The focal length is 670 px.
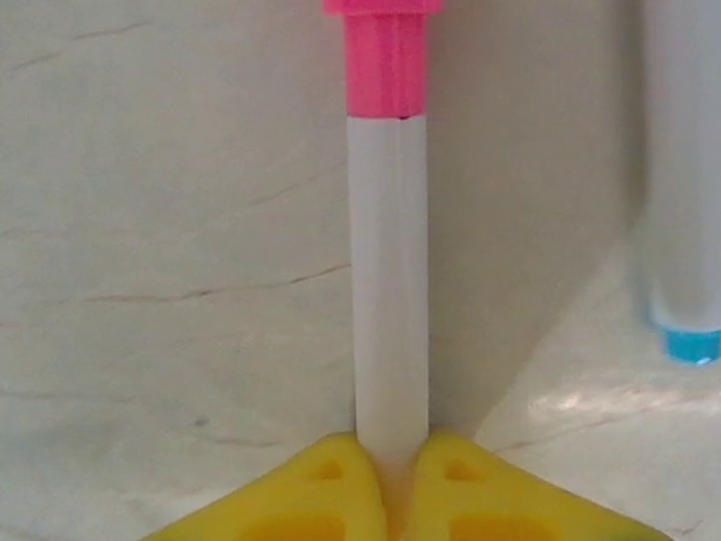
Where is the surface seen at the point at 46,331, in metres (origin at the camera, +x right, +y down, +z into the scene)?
(-0.043, 0.008, 0.093)

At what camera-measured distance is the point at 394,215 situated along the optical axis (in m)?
0.076

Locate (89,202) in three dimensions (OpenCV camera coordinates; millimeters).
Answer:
(-35, -9, 87)

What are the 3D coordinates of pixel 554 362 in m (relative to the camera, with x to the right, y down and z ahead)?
(0.027, 0.013, 0.093)

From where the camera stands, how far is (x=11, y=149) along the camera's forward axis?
0.085 meters

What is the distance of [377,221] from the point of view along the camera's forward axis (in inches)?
3.01

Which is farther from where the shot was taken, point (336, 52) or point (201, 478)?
point (201, 478)

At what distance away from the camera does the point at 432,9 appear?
0.066 m

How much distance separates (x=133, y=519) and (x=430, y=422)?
0.047 m

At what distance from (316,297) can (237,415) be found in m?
0.021

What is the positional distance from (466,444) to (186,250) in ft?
0.145

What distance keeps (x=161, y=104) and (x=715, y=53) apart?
66mm

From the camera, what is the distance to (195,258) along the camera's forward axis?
8.9 cm

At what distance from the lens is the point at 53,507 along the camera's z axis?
0.103 m

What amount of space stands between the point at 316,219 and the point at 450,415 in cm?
3.4

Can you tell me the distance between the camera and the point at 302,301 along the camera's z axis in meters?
0.091

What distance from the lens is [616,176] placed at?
0.084 m

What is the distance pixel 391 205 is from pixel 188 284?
0.032 metres

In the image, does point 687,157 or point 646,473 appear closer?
point 687,157

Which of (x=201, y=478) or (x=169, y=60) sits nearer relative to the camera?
(x=169, y=60)

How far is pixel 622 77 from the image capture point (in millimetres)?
80
